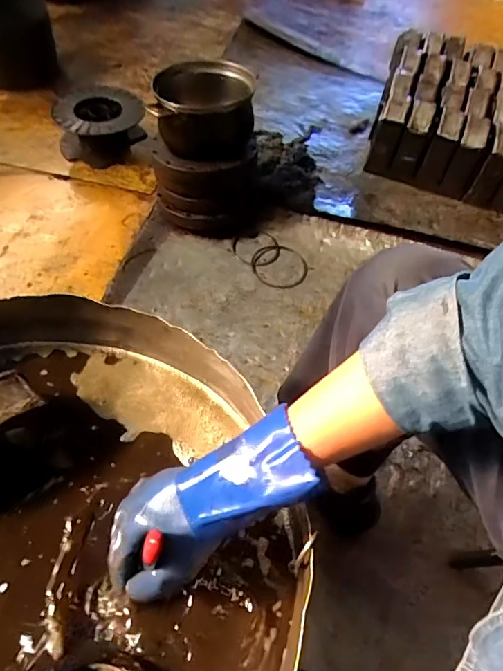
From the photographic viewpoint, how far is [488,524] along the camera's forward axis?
1.505 ft

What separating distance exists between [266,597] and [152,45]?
187.8 centimetres

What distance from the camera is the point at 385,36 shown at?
1936mm

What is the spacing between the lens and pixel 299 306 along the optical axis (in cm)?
111.2

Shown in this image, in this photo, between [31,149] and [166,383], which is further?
[31,149]

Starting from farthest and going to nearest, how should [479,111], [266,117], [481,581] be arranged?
[266,117] > [479,111] > [481,581]

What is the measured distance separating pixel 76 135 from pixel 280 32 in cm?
88.2

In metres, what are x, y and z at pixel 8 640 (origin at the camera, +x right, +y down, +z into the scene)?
(-0.235, 0.295, 0.427)

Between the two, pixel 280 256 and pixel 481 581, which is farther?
pixel 280 256

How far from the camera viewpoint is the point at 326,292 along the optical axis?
3.786 feet

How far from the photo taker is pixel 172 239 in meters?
1.19

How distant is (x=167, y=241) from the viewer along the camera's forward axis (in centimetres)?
117.7

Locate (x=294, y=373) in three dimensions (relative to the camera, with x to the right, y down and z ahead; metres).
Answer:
(0.058, 0.055, 0.653)

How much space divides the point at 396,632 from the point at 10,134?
1666 mm

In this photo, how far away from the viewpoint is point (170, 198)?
117.7cm

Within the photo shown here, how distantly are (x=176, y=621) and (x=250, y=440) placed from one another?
0.22 metres

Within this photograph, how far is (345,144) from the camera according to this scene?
149.5 cm

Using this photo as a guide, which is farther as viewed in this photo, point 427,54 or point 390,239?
point 427,54

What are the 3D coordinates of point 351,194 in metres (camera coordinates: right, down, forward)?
(0.269, -0.374, 1.368)

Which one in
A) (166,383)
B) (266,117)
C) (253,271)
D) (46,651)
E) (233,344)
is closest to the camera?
(46,651)

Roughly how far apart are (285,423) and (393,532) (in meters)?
0.56

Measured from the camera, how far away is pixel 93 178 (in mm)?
1380

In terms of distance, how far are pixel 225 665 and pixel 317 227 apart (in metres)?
1.01
